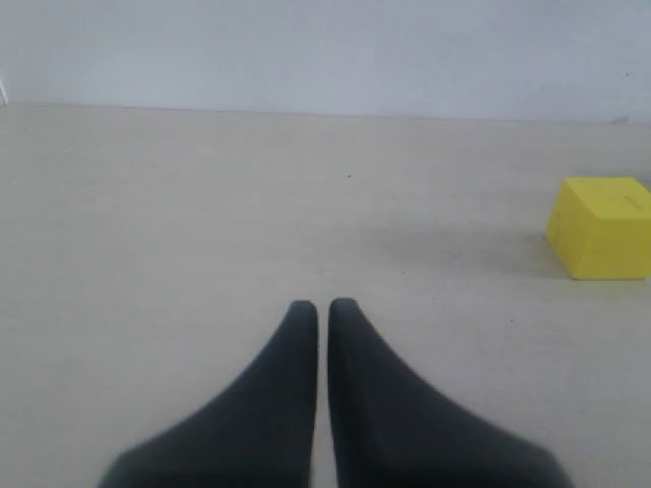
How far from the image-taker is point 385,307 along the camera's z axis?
1.202 feet

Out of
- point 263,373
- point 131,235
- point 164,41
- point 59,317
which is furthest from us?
point 164,41

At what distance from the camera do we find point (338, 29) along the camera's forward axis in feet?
1.969

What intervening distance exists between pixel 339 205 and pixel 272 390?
408 mm

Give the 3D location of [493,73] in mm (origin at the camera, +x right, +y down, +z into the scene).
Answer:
(211, -183, 625)

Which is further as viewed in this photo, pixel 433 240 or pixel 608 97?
pixel 608 97

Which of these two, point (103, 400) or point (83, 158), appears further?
point (83, 158)

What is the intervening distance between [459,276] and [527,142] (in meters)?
0.297

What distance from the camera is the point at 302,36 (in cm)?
60.7

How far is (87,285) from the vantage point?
0.374 m

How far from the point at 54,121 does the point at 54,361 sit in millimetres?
386

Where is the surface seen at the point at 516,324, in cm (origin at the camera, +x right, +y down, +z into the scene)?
(13.7, 7.3, 35.7)

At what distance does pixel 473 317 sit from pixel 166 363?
0.212 meters

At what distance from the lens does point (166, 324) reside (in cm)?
34.4

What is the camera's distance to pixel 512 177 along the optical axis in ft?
1.783

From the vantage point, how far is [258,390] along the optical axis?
0.075 meters

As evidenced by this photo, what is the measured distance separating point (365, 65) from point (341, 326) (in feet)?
1.867

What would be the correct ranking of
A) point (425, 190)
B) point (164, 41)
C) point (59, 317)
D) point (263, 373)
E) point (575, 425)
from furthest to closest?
point (164, 41), point (425, 190), point (59, 317), point (575, 425), point (263, 373)

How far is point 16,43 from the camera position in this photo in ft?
2.060

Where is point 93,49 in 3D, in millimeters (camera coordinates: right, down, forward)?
(-286, -214, 628)

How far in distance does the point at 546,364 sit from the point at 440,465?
31.4 cm

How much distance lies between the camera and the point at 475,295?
1.255ft

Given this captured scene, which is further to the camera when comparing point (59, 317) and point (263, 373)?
point (59, 317)
